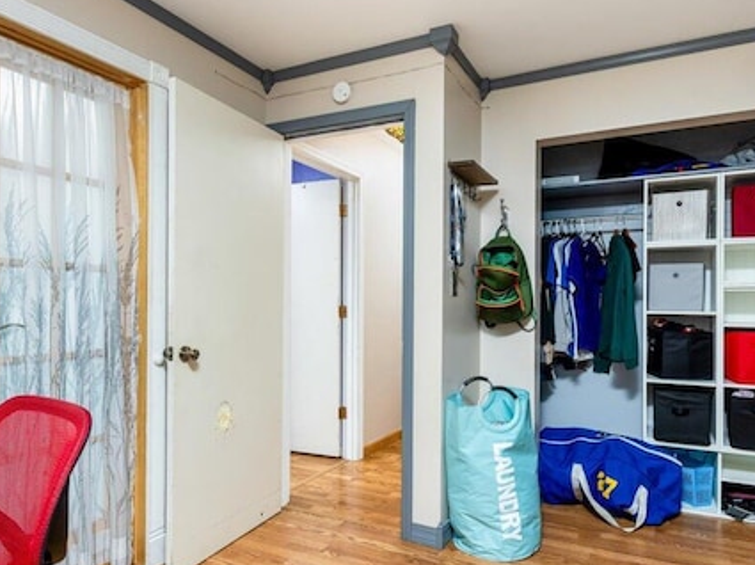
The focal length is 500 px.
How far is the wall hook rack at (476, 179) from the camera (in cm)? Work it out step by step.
Opposite edges: (451, 160), (491, 196)
Physical size ≈ 27.4 cm
Size in the image = sqrt((491 - 451)^2 + (196 - 160)^2) = 54 px
Depth = focal length * physical size / size in the image = 500 * 27.4 / 54 = 253.7 cm
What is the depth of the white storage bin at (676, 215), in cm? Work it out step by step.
Opposite edges: (650, 214), (709, 214)
Physical size ≈ 32.3 cm
Size in the image = 709 - 650 = 59 px
Depth = focal length * physical size / size in the image = 500 * 32.3 / 59 = 273.7 cm
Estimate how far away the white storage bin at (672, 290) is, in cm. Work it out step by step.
Opposite edges: (647, 287), (705, 287)
Physical size ≈ 31.9 cm
Size in the image = 705 - 647 = 58 px
Depth = focal length * physical size / size in the image = 500 * 31.9 / 58 = 275.0 cm
